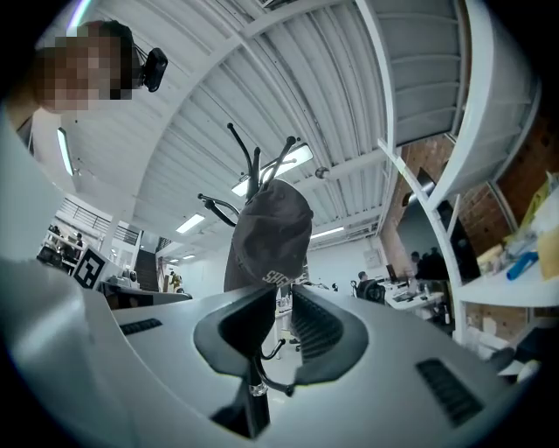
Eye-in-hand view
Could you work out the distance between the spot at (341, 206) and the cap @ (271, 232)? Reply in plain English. About 3.2 m, straight-line.
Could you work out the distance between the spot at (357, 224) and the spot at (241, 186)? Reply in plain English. About 3.7 m, straight-line.
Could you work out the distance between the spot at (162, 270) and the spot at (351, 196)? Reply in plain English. About 7.8 m, straight-line.
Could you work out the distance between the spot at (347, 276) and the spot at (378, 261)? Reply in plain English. About 1.1 m, straight-line.
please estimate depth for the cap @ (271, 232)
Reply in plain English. I'd estimate 0.2 m.
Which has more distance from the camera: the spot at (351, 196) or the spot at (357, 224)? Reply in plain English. The spot at (357, 224) is the more distant one.
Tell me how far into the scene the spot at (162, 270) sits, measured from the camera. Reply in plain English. About 4.6 m from the camera.
